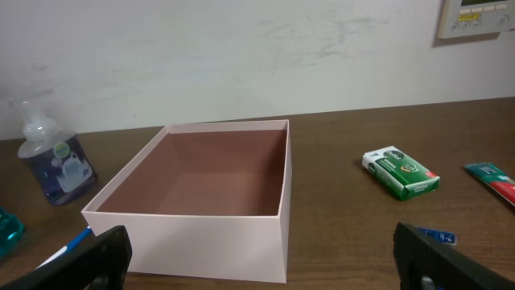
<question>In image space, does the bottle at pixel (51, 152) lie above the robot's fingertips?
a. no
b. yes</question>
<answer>b. yes</answer>
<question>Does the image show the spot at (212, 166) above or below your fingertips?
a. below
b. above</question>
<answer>b. above</answer>
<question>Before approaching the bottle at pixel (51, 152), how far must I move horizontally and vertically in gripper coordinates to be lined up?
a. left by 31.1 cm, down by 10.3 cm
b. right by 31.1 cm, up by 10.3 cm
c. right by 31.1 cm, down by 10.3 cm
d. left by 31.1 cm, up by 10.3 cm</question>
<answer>a. left by 31.1 cm, down by 10.3 cm</answer>
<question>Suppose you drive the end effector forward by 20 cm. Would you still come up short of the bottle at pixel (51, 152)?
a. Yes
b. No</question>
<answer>a. Yes</answer>
